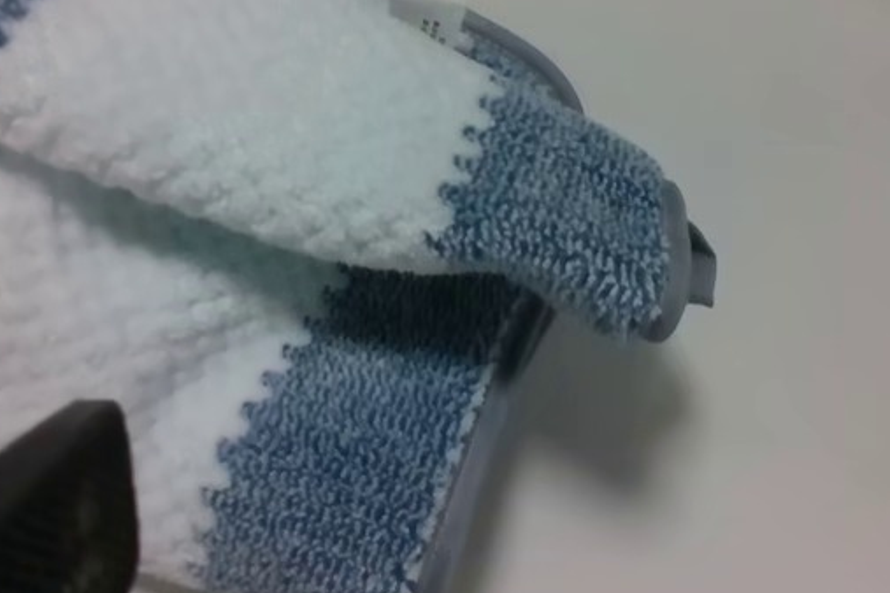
Q: What's the z-distance of the towel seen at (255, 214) from the camera?
1: 8.3 inches
2: 4.3 inches
3: 2.2 inches
A: 1
Q: The gripper needs to line up with the towel; what side-to-side move does that take?
1: right by 2.0 inches
2: left by 2.0 inches
A: 2
